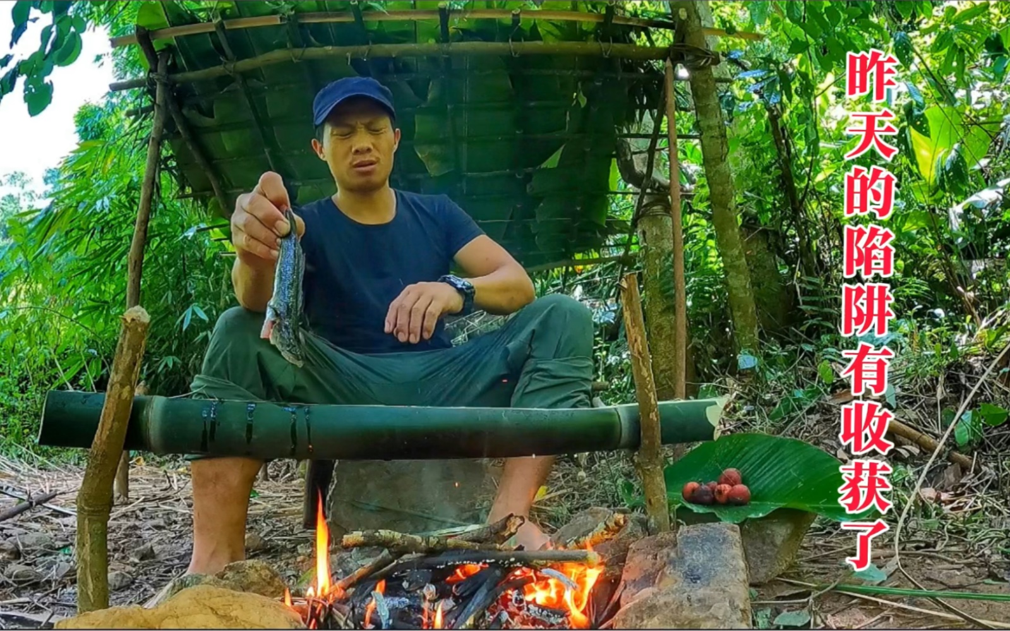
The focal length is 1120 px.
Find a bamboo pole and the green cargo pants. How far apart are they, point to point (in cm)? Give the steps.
Bamboo pole: pixel (417, 14), depth ≈ 260.2 cm
Green cargo pants: pixel (412, 377), depth ≈ 239.7 cm
Offset across the image ≈ 83.2 cm
Depth offset = 260.2 − 239.7 = 20.5 cm
Distance = √(offset across the image² + depth offset²) = √(83.2² + 20.5²) = 85.7 cm
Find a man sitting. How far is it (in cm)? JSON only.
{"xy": [379, 316], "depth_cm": 246.5}
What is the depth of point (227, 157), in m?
2.893
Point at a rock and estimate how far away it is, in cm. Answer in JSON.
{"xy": [194, 613], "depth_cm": 178.2}
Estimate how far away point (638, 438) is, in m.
2.177
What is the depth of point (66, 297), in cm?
330.0
